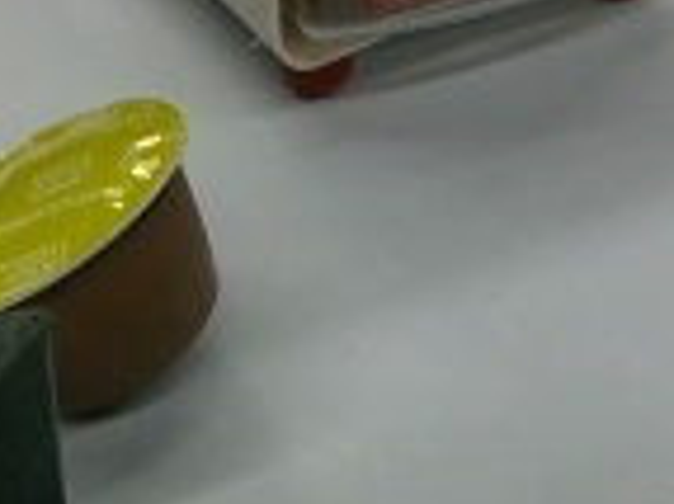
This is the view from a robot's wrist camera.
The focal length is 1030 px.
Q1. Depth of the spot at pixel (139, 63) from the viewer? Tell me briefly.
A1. 25 cm, roughly.

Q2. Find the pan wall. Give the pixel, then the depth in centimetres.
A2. I can't spot any pan wall.

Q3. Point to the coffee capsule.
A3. (58, 252)

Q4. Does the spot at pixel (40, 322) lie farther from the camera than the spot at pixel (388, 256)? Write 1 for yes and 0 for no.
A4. 0

